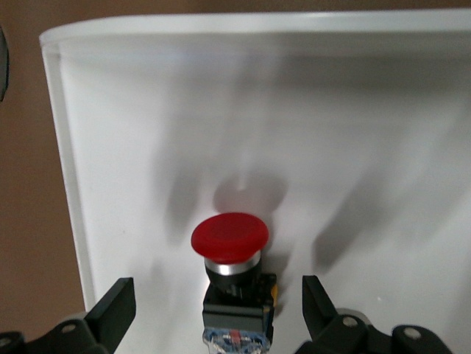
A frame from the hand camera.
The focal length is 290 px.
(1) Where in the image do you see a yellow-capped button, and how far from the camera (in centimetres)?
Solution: I can't see the yellow-capped button here.
